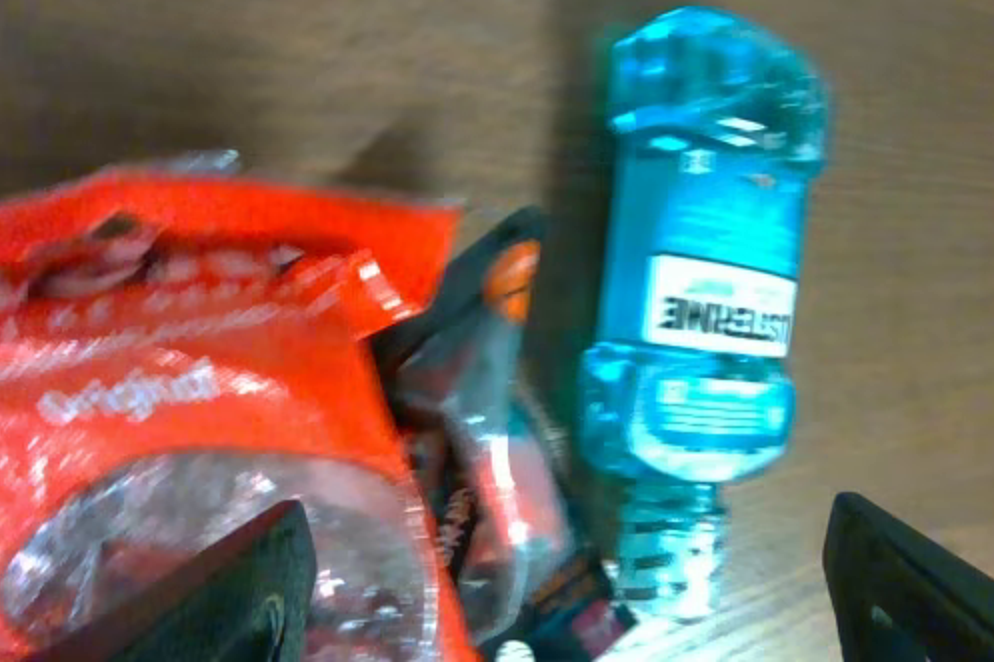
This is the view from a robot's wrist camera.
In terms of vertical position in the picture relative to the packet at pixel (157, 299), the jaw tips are further down.
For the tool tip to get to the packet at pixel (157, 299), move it 6.8 centimetres left, 2.6 centimetres up and 2.4 centimetres forward.
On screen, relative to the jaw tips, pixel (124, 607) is lower.
